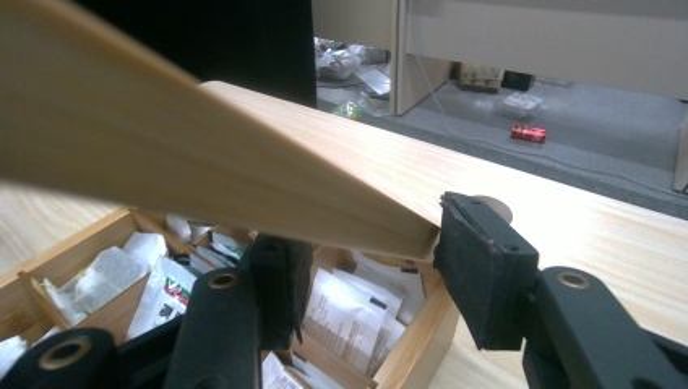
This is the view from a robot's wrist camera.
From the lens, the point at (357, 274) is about 22.8 centimeters away.
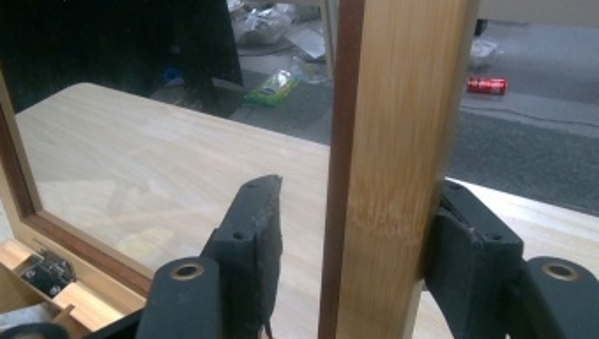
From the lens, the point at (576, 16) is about 116.0 centimeters away.
